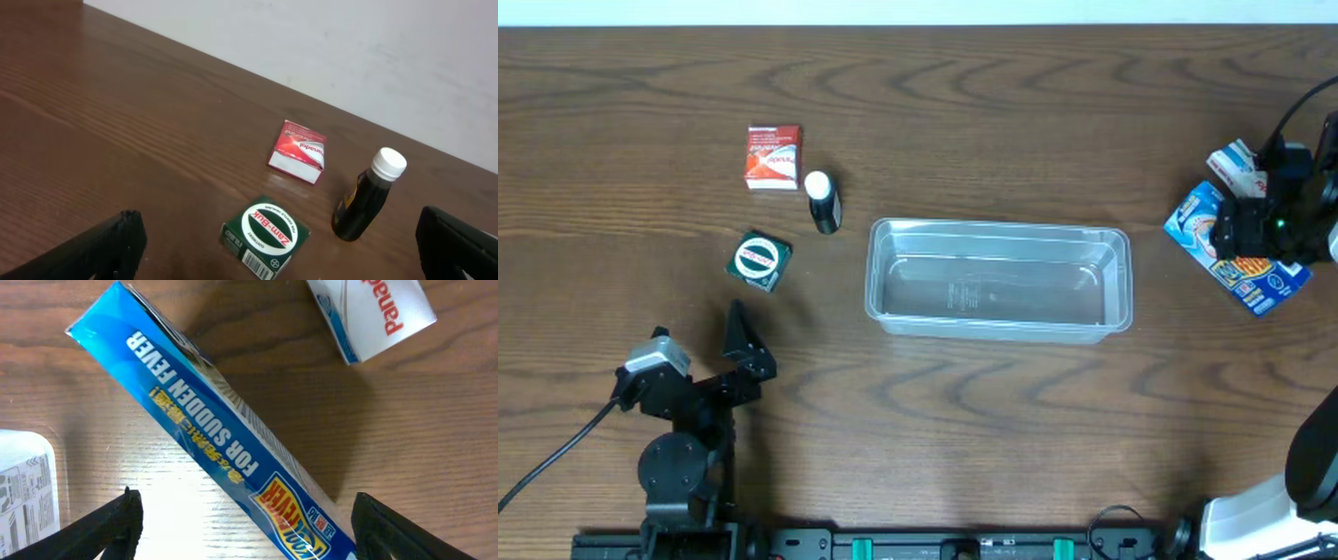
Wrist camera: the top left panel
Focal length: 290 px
**Question:** Fingertips to the red box near (298, 149), what's the distance?
[1] 18.4 cm [2] 66.2 cm [3] 43.2 cm [4] 28.2 cm
**Answer:** [4] 28.2 cm

**Question:** Fingertips to the green box near (265, 235), what's the distance?
[1] 8.9 cm [2] 12.5 cm [3] 17.6 cm [4] 6.3 cm
**Answer:** [3] 17.6 cm

